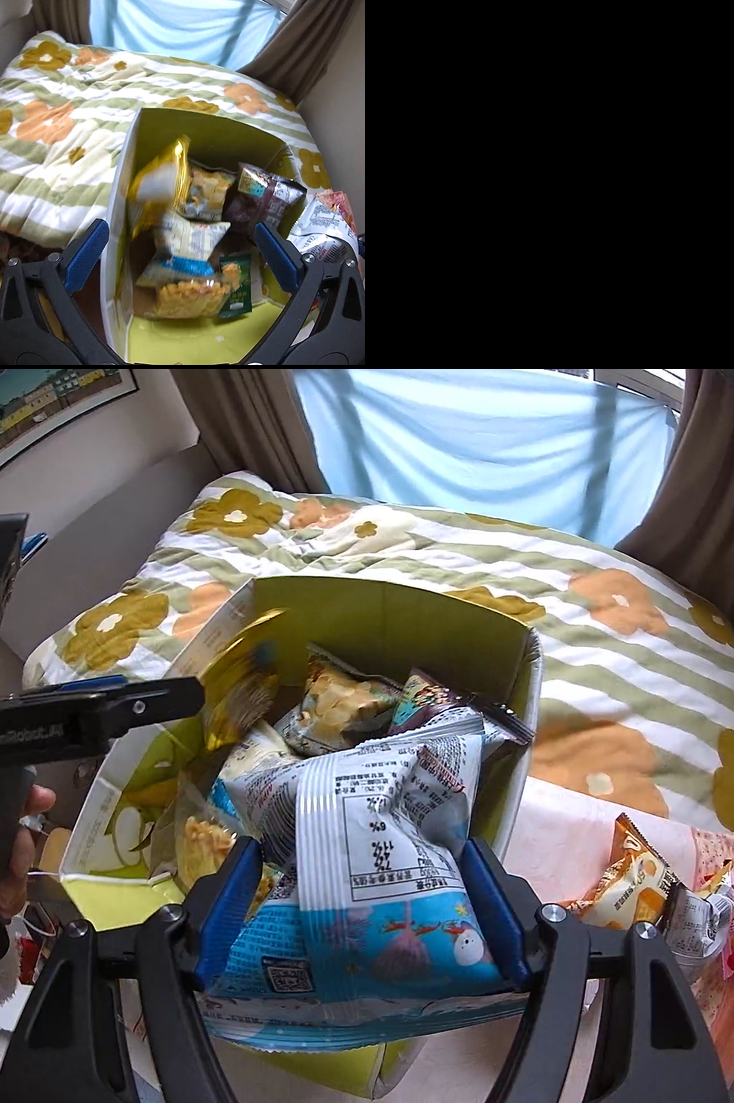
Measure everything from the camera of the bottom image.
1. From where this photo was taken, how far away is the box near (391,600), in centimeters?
Approximately 23.7 centimeters.
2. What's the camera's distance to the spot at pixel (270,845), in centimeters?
The spot at pixel (270,845) sits about 10.7 centimeters away.
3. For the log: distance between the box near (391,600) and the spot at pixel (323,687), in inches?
Looks like 3.2 inches.
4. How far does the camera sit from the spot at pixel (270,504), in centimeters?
85.8 centimeters, roughly.
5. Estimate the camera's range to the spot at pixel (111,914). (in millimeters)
Around 148 millimeters.
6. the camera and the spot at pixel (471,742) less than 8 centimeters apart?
No.
